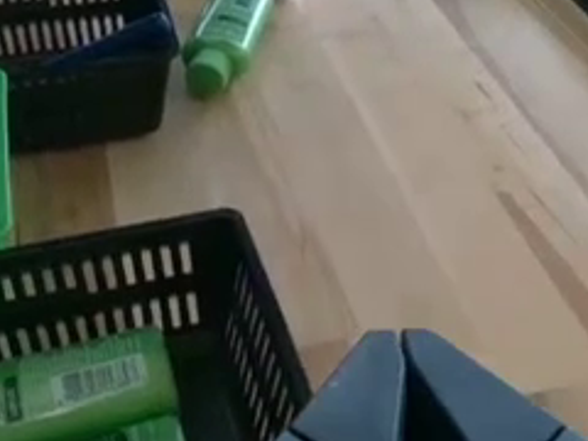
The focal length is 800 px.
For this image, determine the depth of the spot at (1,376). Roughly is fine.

269 mm

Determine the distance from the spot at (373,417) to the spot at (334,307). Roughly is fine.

254 mm

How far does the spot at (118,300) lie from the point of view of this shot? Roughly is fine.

293 mm

